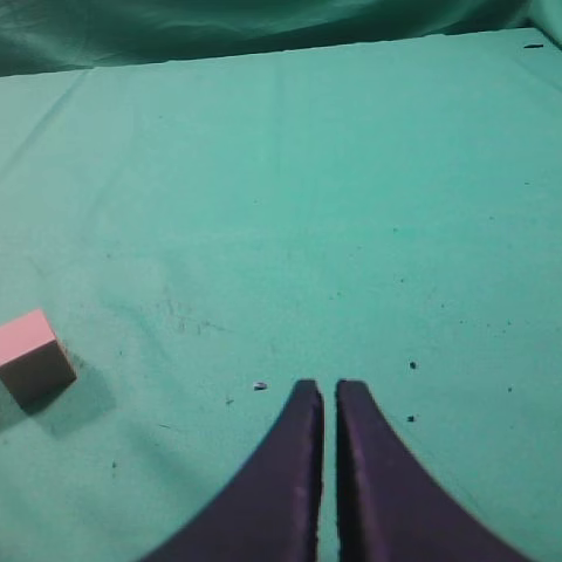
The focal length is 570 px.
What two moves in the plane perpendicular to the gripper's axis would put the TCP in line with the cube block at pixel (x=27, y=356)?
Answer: Shift 0.143m to the left and 0.087m down.
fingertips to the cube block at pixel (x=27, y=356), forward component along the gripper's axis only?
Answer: About 0.142m along the axis.
